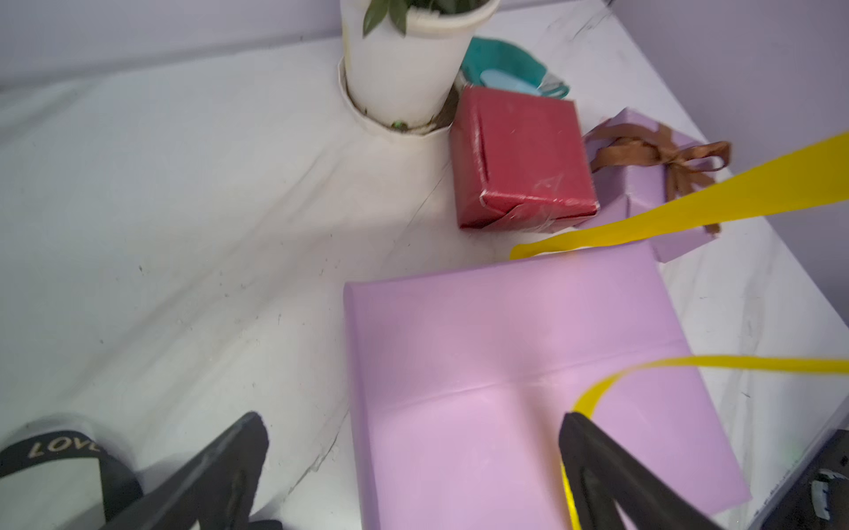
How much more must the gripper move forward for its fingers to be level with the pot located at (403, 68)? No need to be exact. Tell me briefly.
Roughly 28 cm.

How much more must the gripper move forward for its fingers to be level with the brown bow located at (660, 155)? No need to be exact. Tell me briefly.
Roughly 29 cm.

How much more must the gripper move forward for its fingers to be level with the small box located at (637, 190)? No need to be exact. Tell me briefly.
Roughly 26 cm.

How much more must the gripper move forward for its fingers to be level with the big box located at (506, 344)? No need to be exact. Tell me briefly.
Roughly 8 cm.

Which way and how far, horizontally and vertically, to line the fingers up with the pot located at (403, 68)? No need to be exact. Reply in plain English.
1 cm to the left and 11 cm up in the gripper's own frame.

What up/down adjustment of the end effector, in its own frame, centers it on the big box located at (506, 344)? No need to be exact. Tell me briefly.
Go 4 cm down.

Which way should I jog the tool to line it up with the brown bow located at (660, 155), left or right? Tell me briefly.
Right!

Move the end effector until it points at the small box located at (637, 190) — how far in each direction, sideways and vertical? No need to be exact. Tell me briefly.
About 24 cm to the right and 1 cm up.

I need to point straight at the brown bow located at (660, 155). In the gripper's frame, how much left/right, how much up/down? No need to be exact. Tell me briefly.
Shift 28 cm to the right and 4 cm up.

